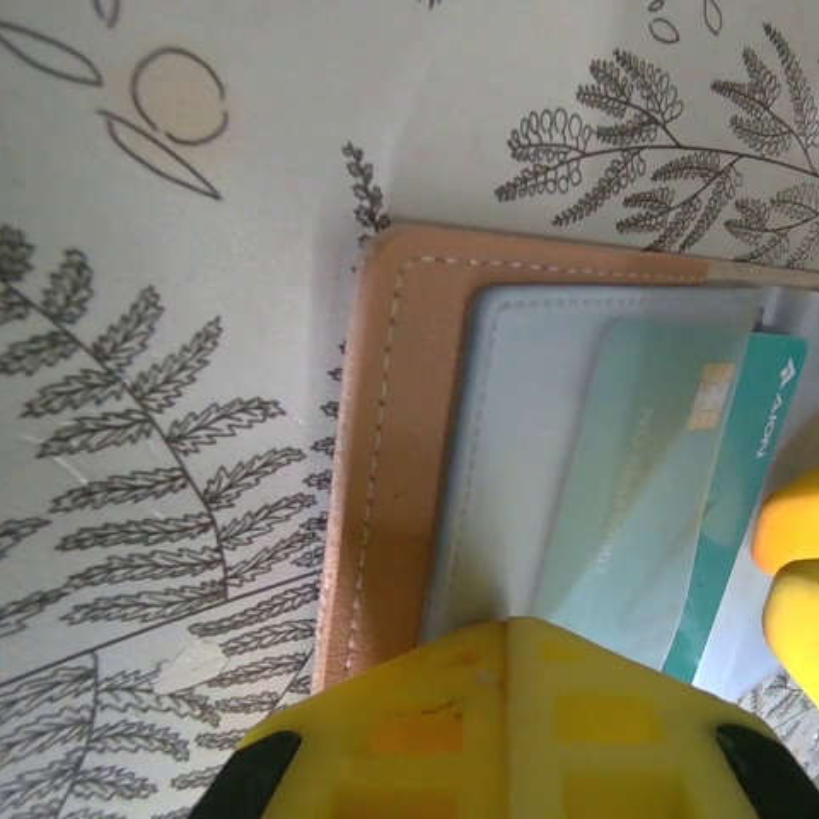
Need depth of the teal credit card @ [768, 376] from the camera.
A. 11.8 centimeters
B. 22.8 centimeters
A.
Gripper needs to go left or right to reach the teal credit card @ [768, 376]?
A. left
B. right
B.
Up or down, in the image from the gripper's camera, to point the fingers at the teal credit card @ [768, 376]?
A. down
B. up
B.
